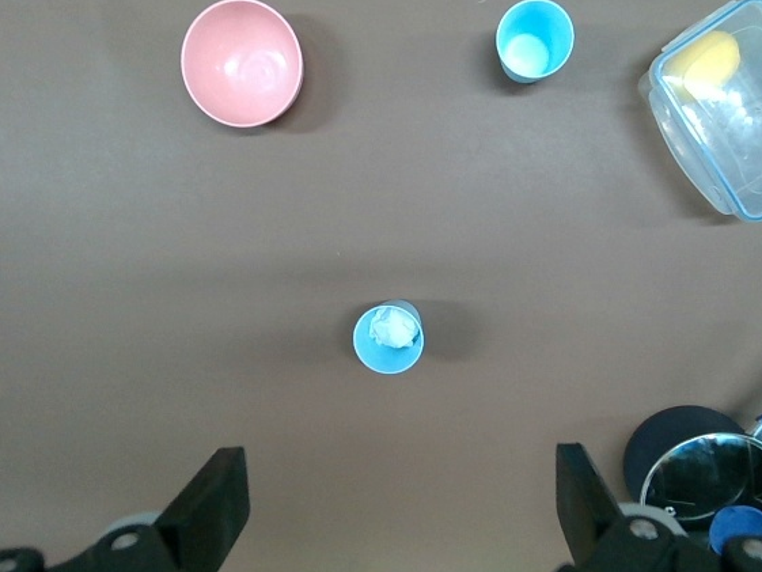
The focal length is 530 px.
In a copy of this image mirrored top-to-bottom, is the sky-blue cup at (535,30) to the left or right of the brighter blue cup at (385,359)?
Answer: right
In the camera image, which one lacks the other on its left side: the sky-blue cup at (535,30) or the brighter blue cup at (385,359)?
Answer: the brighter blue cup
